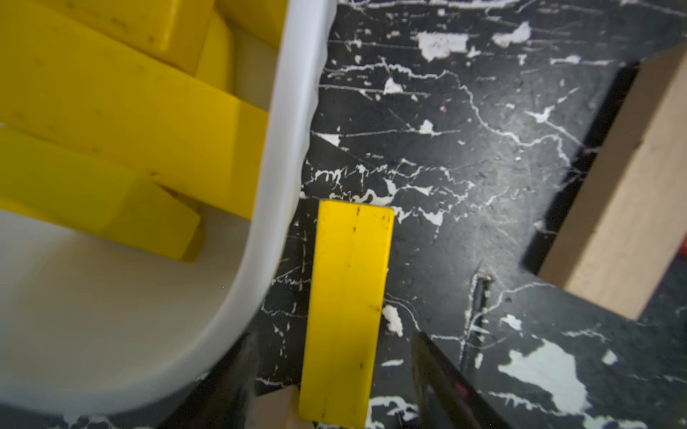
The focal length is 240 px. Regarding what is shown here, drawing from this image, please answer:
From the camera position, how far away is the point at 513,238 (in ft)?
0.343

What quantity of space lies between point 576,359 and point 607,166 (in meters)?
0.080

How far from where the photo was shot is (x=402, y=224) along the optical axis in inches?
4.22

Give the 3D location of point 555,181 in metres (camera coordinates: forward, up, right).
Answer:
(0.101, 0.011, 0.093)

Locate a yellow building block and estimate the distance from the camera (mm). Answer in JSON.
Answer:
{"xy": [349, 304], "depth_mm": 97}

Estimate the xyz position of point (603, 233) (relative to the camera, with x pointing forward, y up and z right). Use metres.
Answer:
(0.089, -0.009, 0.099)

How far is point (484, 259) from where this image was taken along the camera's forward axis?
10.6cm

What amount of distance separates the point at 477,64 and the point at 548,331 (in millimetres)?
114

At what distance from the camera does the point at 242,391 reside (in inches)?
2.79

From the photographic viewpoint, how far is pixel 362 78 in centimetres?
10.2

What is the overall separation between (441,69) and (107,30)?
0.368ft

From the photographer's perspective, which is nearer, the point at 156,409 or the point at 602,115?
the point at 602,115

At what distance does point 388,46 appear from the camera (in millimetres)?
100

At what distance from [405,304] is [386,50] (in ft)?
0.342

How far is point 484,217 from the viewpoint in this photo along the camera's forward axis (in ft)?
0.343

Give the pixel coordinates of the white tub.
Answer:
(290, 149)

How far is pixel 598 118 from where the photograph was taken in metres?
0.098

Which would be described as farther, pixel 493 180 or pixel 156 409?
pixel 156 409
